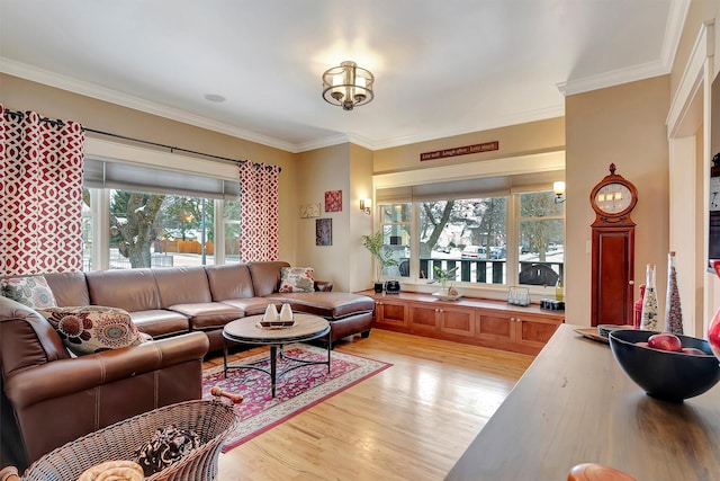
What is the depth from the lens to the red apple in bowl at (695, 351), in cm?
97.9
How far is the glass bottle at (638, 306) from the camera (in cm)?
160.1
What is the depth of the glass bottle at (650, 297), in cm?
143.1
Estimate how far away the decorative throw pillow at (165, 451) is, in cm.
145.8
